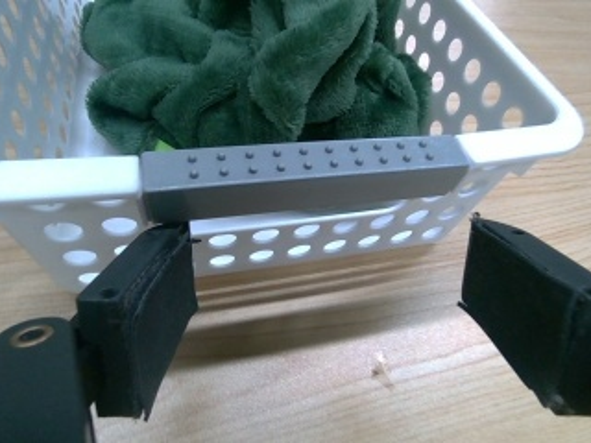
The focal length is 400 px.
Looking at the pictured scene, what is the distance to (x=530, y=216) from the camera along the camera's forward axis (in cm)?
20.0

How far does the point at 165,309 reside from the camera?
0.077m

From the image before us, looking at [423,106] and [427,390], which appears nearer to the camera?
[427,390]

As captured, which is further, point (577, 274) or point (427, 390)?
point (427, 390)

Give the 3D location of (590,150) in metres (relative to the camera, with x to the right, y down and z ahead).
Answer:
(0.175, -0.042, 0.240)

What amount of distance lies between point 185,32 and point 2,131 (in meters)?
0.083

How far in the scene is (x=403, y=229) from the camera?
15.4 cm

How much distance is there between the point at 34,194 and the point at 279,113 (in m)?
0.081

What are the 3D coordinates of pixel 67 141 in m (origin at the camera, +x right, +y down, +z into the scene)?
(-0.101, -0.035, 0.174)

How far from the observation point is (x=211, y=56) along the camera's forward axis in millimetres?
154

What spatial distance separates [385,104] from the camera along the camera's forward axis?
0.536ft

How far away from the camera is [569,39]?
0.321m

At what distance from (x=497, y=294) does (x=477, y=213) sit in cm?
11.7

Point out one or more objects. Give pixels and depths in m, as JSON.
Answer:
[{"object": "green cloth", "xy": [257, 63], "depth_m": 0.136}, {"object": "basket", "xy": [8, 174], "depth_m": 0.080}]

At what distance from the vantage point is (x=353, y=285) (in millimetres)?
162

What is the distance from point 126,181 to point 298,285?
90mm

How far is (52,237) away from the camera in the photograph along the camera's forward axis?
0.341ft

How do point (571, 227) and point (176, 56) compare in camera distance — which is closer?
point (176, 56)
